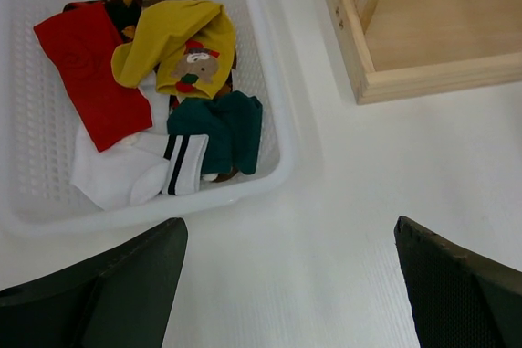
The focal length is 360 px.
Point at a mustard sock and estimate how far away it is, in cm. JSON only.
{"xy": [185, 37], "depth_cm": 39.0}
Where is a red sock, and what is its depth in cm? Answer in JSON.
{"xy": [80, 38], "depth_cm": 38.8}
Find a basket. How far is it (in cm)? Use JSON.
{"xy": [34, 116], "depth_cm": 35.7}
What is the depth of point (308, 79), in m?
0.476
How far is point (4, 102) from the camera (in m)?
0.329
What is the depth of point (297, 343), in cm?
37.4
